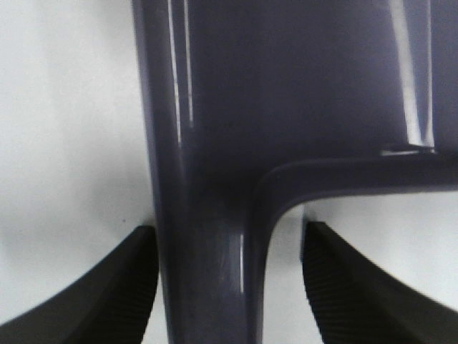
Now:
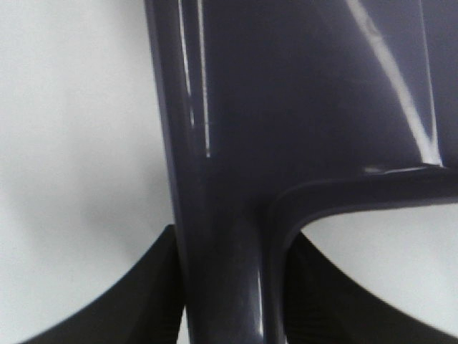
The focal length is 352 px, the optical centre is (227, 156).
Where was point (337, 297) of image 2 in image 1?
on the gripper
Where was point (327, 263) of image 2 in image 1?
on the gripper
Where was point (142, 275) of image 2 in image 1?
on the gripper
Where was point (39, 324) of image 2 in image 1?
out of view
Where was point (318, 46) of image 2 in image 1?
out of view
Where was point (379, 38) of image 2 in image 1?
out of view
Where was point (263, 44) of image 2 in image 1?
out of view
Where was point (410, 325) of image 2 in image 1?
on the gripper
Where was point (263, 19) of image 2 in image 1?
out of view
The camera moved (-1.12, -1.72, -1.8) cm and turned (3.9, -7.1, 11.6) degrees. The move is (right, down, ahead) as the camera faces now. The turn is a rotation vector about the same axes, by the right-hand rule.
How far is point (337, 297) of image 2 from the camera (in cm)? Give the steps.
Match in image 1: it moves with the camera, so can't triangulate
Estimated depth ≈ 7.5 cm
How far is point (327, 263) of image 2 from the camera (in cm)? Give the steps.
Match in image 1: it moves with the camera, so can't triangulate
Estimated depth ≈ 9.0 cm
